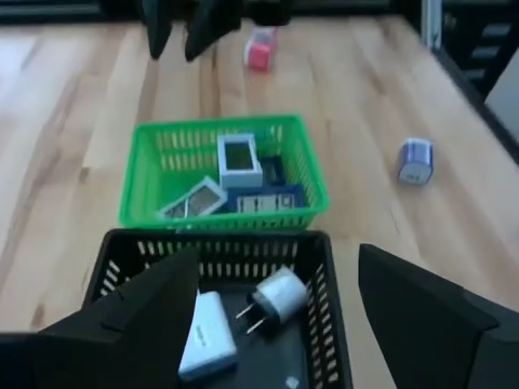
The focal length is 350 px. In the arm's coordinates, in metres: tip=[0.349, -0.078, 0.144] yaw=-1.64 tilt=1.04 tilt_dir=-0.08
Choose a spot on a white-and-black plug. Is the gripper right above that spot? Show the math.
White-and-black plug: pixel (278, 297)
Where the gripper would land: (262, 378)
Offset right in the image ≈ 0.011 m
Offset up in the image ≈ 0.044 m
Image right, in the arm's axes = (cos(yaw), sin(yaw)) = (cos(-1.64), sin(-1.64)) = (-0.069, -0.998)
Image up, in the arm's axes = (-sin(yaw), cos(yaw)) = (0.998, -0.069)
Move = offset right × image right + offset up × image up = 0.011 × (-0.069, -0.998) + 0.044 × (0.998, -0.069) = (0.043, -0.014) m
Target = tip + move = (0.349, -0.078) + (0.043, -0.014) = (0.392, -0.092) m
Length of the move = √(0.043² + (-0.014)²) = 0.045 m
Lined up (within 0.02 m)? 0.045 ≥ 0.02, so no
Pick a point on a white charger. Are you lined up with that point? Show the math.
White charger: pixel (210, 356)
Where the gripper would land: (262, 378)
Offset right in the image ≈ -0.033 m
Offset up in the image ≈ 0.007 m
Image right, in the arm's axes = (cos(yaw), sin(yaw)) = (cos(-1.64), sin(-1.64)) = (-0.069, -0.998)
Image up, in the arm's axes = (-sin(yaw), cos(yaw)) = (0.998, -0.069)
Move = offset right × image right + offset up × image up = -0.033 × (-0.069, -0.998) + 0.007 × (0.998, -0.069) = (0.009, 0.032) m
Target = tip + move = (0.349, -0.078) + (0.009, 0.032) = (0.358, -0.046) m
Length of the move = √(0.009² + 0.032²) = 0.033 m
Lined up (within 0.02 m)? 0.033 ≥ 0.02, so no
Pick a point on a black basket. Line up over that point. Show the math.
Black basket: pixel (296, 360)
Where the gripper would land: (262, 378)
Offset right in the image ≈ 0.024 m
Offset up in the image ≈ 0.012 m
Image right, in the arm's axes = (cos(yaw), sin(yaw)) = (cos(-1.64), sin(-1.64)) = (-0.069, -0.998)
Image up, in the arm's axes = (-sin(yaw), cos(yaw)) = (0.998, -0.069)
Move = offset right × image right + offset up × image up = 0.024 × (-0.069, -0.998) + 0.012 × (0.998, -0.069) = (0.010, -0.025) m
Target = tip + move = (0.349, -0.078) + (0.010, -0.025) = (0.359, -0.103) m
Length of the move = √(0.010² + (-0.025)²) = 0.027 m
Lined up before moving (within 0.02 m)? 0.027 ≥ 0.02, so no
